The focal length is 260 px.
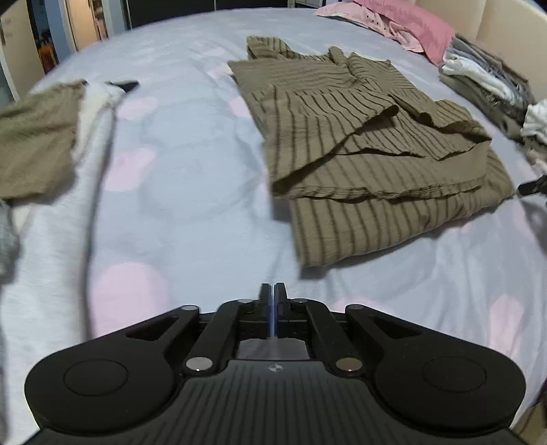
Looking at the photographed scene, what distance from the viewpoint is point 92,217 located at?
0.19 meters

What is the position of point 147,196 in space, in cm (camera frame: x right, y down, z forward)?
(-12.2, -2.7, 21.7)

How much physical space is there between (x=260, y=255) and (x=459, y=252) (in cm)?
19.4

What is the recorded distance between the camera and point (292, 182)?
0.20 metres

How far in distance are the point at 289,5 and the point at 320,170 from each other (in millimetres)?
2251

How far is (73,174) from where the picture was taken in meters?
0.17

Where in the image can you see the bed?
(191, 191)

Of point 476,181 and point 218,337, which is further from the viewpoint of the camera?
point 476,181

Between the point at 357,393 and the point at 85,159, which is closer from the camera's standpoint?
the point at 357,393

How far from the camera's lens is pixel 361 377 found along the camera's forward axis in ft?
0.18

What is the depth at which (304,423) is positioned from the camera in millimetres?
40

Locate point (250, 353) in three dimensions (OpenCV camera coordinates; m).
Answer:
(-0.017, 0.084, 0.151)

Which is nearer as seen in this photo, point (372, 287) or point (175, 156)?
point (372, 287)

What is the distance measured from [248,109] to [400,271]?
0.872ft

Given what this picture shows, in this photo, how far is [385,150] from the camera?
0.23 m

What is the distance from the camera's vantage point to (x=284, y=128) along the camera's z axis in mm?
218

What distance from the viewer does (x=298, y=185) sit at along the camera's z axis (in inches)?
7.91

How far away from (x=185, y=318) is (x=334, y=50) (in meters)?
0.56
